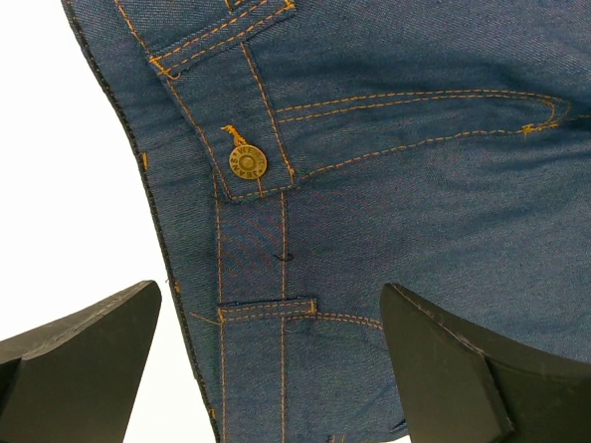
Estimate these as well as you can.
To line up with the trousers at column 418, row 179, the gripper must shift right.
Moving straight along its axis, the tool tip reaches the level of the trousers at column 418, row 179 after 9.7 cm.
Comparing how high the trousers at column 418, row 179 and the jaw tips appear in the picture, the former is higher.
